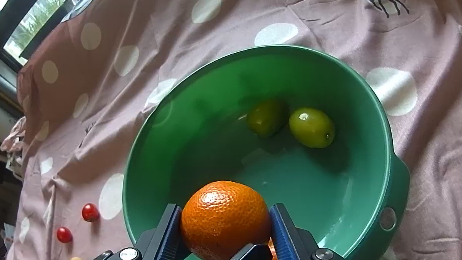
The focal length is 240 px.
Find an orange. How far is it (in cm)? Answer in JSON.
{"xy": [225, 217], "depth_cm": 10.1}
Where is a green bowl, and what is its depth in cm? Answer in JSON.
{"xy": [336, 190], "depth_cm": 18.3}
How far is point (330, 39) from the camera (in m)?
0.273
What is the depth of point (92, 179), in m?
0.359
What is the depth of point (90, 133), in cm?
38.3
